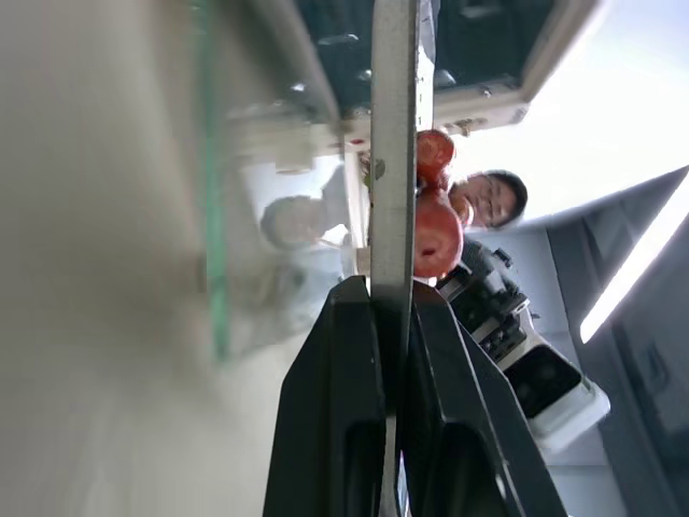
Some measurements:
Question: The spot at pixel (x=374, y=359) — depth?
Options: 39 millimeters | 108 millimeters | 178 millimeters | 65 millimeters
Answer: 65 millimeters

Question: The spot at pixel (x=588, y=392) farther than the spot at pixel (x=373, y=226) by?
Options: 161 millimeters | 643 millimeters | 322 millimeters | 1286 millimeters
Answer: 161 millimeters

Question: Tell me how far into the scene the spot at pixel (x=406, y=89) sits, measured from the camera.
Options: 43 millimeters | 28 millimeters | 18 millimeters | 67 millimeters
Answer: 67 millimeters

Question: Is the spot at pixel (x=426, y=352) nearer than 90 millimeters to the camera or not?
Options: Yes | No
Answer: Yes

